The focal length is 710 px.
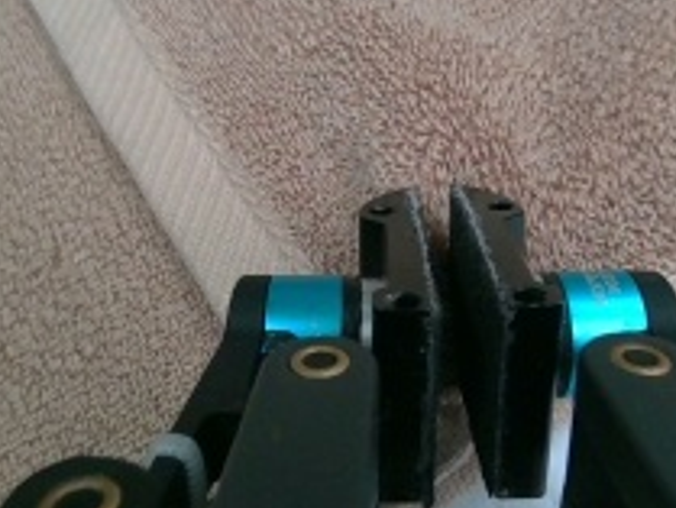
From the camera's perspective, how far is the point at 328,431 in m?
0.062

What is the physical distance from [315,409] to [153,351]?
56mm

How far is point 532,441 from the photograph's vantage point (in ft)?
0.267

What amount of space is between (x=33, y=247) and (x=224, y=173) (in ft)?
0.126

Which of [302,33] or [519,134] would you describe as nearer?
[519,134]

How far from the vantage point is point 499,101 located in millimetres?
132

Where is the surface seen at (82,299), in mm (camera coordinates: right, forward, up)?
(-44, 124, -8)

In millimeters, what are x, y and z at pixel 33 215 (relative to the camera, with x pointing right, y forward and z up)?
(-59, 139, 8)

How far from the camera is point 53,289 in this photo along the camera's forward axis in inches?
5.00

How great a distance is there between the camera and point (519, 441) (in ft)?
0.268

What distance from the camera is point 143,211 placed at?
13.4cm

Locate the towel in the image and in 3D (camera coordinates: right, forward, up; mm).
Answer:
(580, 14), at (51, 144, 51)

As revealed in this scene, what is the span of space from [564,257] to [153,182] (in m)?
0.078

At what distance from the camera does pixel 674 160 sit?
0.117m

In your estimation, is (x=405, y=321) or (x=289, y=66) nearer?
(x=405, y=321)

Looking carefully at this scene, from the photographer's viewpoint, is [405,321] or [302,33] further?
[302,33]

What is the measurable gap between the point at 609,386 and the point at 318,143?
0.082m

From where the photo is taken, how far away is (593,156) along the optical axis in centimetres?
12.1
